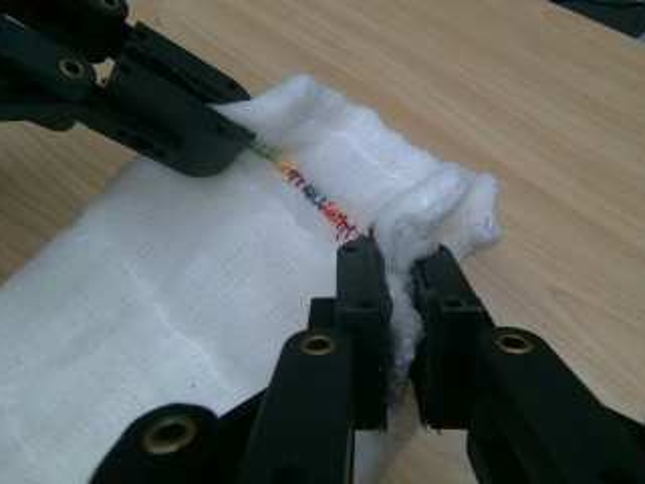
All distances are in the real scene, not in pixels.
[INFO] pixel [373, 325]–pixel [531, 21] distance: 259 mm
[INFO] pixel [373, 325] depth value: 74 mm
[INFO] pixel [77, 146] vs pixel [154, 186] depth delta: 76 mm
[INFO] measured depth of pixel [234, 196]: 121 mm
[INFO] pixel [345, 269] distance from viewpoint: 88 mm
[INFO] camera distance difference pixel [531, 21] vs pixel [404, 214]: 151 mm
